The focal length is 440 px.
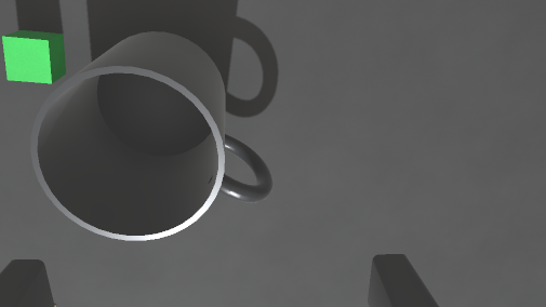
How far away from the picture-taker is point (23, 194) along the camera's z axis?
317mm

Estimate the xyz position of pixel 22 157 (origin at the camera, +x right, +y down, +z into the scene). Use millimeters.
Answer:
(-178, 3, 305)

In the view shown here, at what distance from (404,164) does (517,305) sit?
187mm

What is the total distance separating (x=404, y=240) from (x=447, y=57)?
0.148 meters

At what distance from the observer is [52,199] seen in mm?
207

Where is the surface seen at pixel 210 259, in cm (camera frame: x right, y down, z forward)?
(-5.1, 8.6, 35.5)

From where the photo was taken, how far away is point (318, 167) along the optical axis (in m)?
0.331

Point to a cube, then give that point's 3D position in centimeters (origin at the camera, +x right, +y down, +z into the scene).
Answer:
[34, 56], at (-14.1, -5.7, 25.5)

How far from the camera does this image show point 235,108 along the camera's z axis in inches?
12.07

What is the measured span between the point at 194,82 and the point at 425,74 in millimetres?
176

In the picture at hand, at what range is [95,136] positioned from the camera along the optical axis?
27.4cm

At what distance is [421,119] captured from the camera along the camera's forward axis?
32.3cm

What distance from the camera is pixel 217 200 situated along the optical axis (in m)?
0.334

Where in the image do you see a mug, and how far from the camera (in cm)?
[141, 141], 30.5 cm

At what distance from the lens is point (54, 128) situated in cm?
21.5
